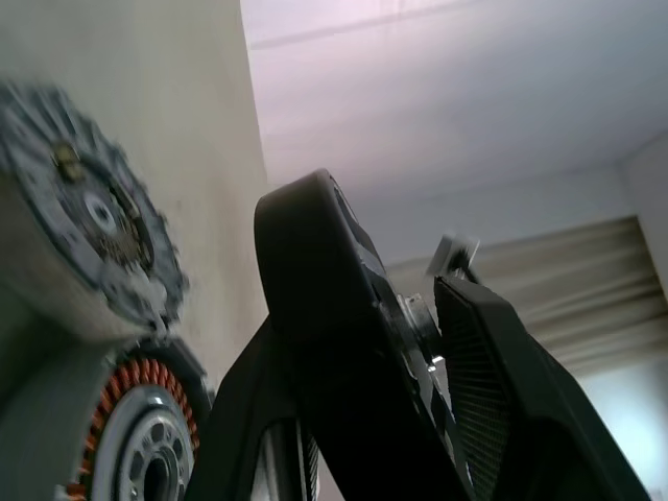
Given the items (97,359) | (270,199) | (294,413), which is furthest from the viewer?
(97,359)

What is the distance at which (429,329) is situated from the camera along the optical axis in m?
0.09

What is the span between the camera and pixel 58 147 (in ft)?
0.45

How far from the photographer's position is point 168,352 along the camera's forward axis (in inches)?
6.10

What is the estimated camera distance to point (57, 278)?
0.399 feet

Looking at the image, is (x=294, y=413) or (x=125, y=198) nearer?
(x=294, y=413)

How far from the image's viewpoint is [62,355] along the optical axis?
12.2 cm

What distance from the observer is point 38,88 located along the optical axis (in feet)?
0.48

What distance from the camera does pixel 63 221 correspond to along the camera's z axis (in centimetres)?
12.3

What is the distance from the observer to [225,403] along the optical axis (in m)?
0.06

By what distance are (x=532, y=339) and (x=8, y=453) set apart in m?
0.12

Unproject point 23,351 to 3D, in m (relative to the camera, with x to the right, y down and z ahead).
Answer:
(-0.088, 0.027, 0.113)

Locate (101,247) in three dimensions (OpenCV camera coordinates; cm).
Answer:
(-8.0, -0.2, 13.8)

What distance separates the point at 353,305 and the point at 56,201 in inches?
4.21

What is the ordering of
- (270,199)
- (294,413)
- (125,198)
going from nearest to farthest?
1. (294,413)
2. (270,199)
3. (125,198)

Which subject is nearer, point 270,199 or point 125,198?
point 270,199

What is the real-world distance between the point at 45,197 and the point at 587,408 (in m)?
0.14

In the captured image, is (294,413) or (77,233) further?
(77,233)

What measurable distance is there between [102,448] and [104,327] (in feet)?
0.14

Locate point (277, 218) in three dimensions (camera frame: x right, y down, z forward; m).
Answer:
(-0.012, -0.007, 0.082)

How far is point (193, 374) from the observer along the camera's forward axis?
0.17 m

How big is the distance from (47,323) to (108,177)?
0.06 metres

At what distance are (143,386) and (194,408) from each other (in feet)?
0.13
